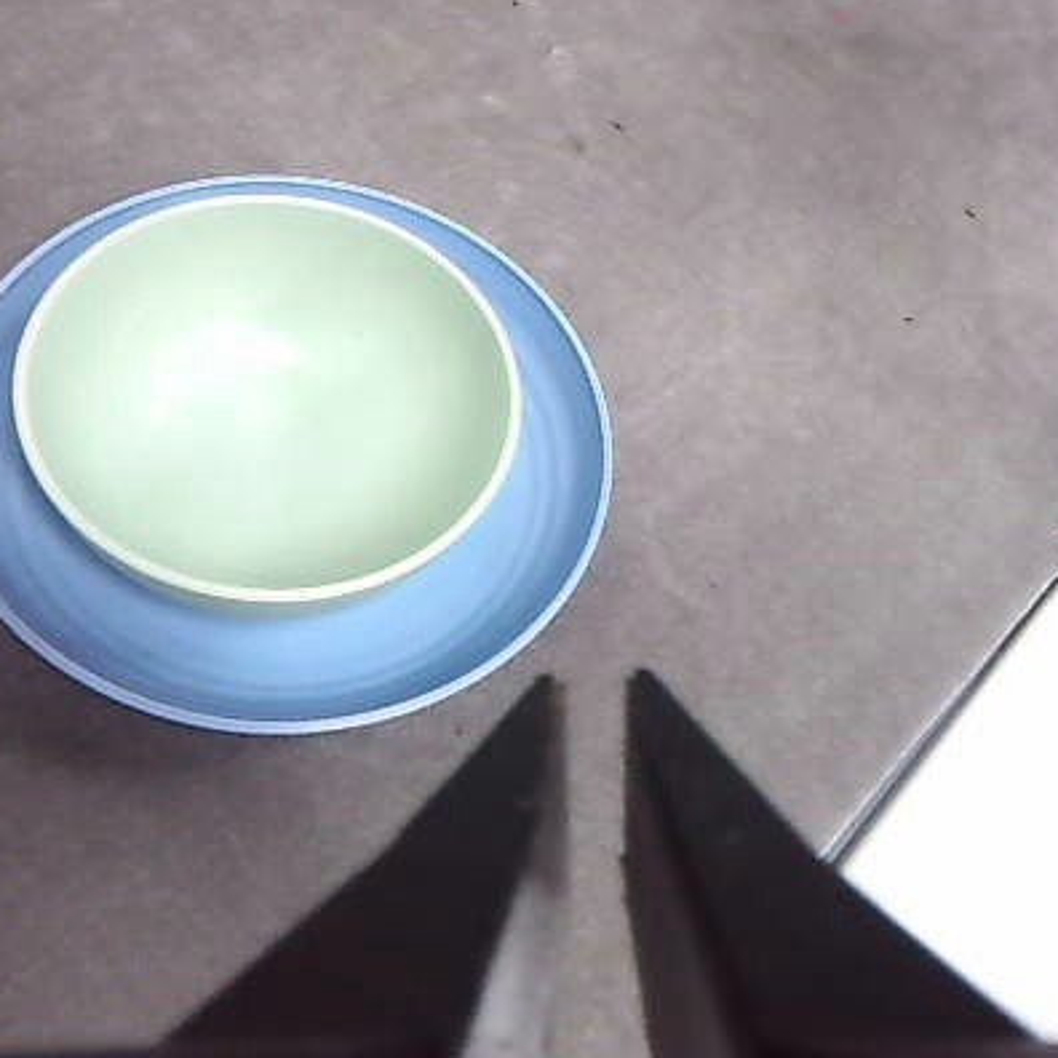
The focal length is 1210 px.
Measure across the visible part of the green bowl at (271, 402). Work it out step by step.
Physical size ~ 14.4 cm
Opposite edges: (14, 399), (519, 399)
Apparent size = 519 - 14 = 505 px
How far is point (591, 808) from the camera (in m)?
0.361
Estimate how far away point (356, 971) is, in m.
0.073
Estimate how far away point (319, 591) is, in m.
0.325
